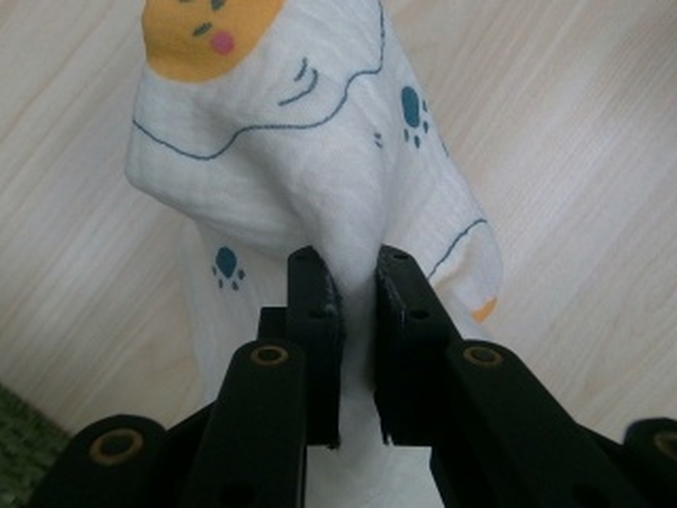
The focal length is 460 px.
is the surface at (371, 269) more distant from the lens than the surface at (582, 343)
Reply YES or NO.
NO
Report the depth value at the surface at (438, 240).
0.128 m
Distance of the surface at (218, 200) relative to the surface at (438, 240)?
0.060 m
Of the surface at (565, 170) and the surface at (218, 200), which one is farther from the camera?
The surface at (565, 170)
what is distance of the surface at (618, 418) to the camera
0.240 m
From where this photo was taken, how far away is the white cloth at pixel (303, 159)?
0.090 m
